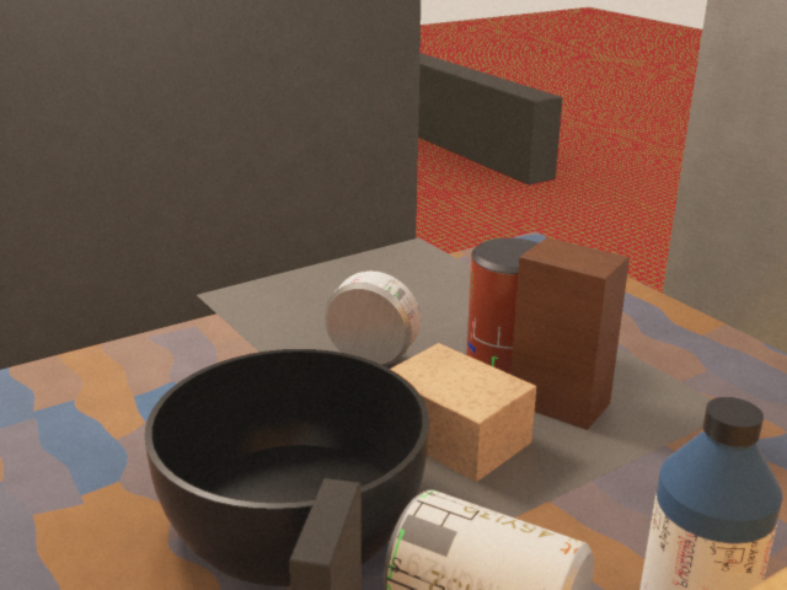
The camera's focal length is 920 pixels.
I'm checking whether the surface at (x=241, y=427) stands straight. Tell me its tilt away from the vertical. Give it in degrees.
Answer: 21
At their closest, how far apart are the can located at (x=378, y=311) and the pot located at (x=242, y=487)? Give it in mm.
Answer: 113
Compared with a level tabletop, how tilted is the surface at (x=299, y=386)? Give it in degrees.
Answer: 83
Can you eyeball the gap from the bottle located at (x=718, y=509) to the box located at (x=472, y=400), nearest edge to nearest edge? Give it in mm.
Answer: 153
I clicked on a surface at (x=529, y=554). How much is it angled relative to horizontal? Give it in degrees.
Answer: 15
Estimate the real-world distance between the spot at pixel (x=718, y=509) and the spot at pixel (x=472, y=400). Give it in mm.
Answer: 239
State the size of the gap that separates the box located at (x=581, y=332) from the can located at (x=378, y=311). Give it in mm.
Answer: 96
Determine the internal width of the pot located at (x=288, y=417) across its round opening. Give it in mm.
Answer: 183
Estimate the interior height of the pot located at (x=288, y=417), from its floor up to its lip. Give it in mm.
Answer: 75
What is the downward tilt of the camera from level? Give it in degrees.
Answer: 26
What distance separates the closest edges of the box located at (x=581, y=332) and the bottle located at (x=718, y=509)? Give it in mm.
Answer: 179
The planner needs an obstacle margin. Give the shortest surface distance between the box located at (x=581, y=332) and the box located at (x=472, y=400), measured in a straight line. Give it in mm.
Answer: 35
